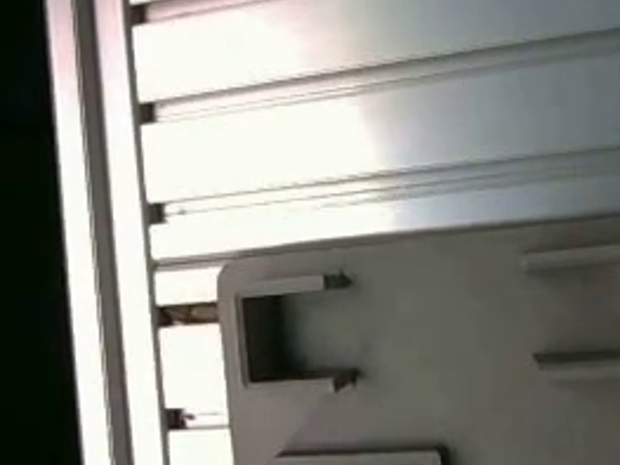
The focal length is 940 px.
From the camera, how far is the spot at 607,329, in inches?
The camera sees the spot at 607,329 at a depth of 12.2 in.

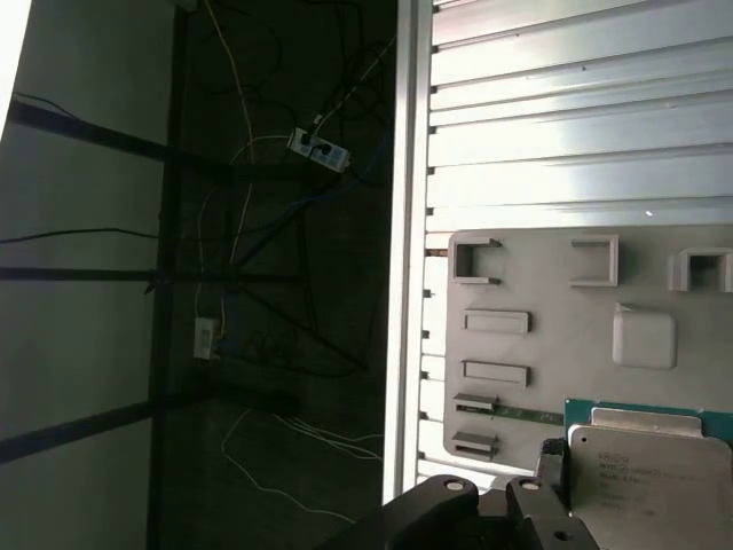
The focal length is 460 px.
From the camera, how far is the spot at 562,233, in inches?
The camera sees the spot at 562,233 at a depth of 12.4 in.

